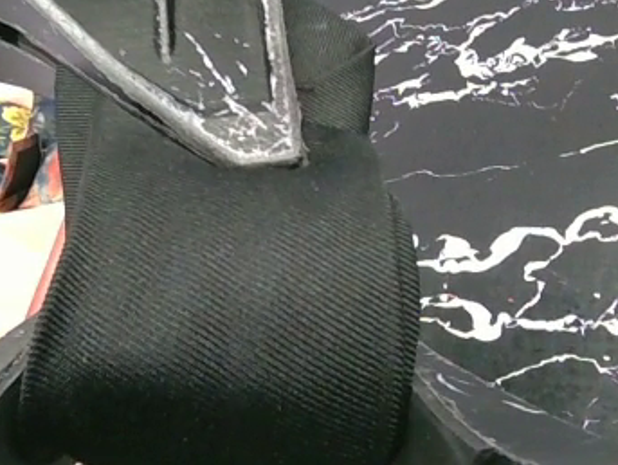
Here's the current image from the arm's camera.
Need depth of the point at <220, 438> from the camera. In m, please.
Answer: 0.097
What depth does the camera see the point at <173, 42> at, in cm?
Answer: 14.0
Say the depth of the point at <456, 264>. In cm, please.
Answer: 39.2
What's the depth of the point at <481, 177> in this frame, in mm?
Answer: 414
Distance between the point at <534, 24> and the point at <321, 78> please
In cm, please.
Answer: 35.9
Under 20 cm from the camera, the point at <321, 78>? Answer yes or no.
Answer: Yes
